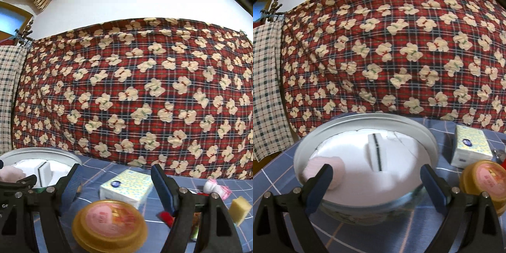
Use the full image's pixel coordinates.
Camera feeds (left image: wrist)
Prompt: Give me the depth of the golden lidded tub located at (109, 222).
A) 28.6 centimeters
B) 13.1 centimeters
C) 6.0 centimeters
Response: B) 13.1 centimeters

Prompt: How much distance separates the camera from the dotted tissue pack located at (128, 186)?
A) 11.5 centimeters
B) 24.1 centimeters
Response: B) 24.1 centimeters

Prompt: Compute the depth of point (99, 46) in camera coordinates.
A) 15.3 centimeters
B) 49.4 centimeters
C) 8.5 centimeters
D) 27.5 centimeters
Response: B) 49.4 centimeters

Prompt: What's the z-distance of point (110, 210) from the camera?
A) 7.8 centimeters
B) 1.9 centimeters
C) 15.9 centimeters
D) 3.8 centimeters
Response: C) 15.9 centimeters

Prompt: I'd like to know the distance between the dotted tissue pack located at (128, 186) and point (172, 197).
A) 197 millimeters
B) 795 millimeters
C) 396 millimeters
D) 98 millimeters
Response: A) 197 millimeters

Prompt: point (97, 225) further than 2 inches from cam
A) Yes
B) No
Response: A) Yes

